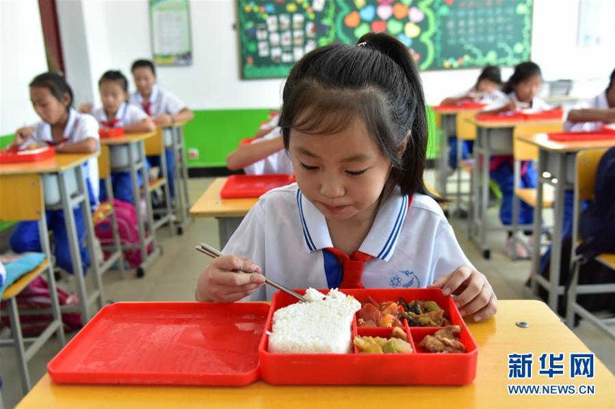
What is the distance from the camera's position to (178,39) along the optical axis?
5.86 m

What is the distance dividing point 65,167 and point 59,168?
25mm

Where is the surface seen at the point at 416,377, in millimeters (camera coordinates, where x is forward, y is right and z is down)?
(605, 130, 206)

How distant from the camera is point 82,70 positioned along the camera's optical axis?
527cm

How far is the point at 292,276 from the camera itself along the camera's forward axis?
1.07m

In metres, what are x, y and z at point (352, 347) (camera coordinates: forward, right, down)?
(0.66, 0.06, 0.19)

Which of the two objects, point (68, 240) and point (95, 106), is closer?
point (68, 240)

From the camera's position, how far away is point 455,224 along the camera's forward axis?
4.14 metres

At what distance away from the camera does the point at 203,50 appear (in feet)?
19.3

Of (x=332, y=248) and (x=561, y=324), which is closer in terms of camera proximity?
(x=561, y=324)

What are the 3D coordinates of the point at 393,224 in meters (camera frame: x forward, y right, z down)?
(1.00, 0.17, 0.04)

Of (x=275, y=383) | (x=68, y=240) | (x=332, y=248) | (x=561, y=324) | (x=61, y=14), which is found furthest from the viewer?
(x=61, y=14)

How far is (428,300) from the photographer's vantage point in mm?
798

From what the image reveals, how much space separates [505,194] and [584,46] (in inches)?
122

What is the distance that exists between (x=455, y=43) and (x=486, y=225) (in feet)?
10.2

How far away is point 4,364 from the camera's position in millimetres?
2135

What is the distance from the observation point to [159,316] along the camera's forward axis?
2.63 feet

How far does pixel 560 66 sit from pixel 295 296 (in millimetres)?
6009

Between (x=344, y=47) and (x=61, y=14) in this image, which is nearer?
(x=344, y=47)

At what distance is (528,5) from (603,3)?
0.79 metres

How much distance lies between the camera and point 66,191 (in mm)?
2234

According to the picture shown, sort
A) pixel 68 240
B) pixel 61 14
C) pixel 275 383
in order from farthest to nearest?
pixel 61 14, pixel 68 240, pixel 275 383

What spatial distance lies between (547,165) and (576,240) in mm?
495
